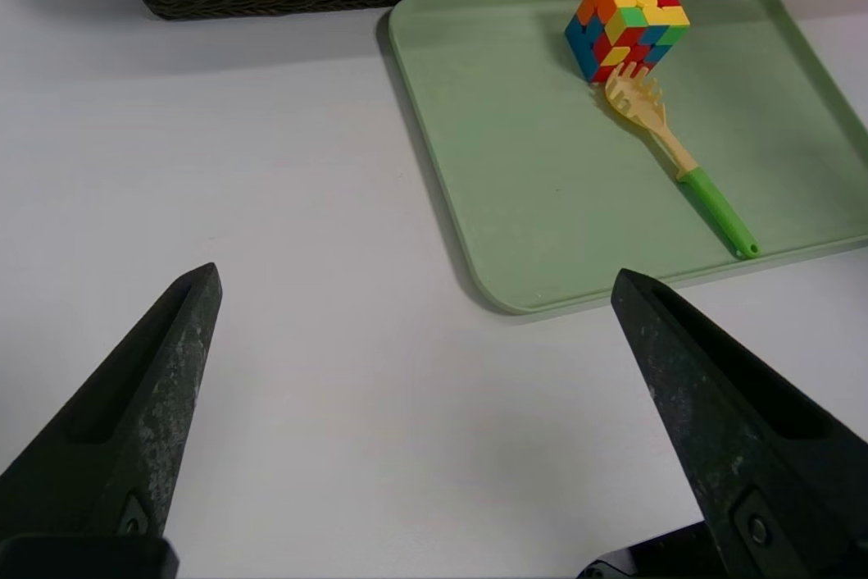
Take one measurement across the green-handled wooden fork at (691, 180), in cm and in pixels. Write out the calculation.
Actual size ≈ 17.3 cm
Edges: (616, 67), (742, 257)
Apparent size = sqrt((742 - 616)^2 + (257 - 67)^2) = 228 px
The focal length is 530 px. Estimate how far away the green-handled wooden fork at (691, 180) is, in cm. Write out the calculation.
Distance = focal length * actual size / apparent size = 530 * 17.3 / 228 = 40.2 cm
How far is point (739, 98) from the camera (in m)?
0.44
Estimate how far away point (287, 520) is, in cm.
27.4
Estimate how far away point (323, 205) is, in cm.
34.3
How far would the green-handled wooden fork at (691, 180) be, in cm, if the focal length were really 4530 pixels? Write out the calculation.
Distance = focal length * actual size / apparent size = 4530 * 17.3 / 228 = 343.7 cm
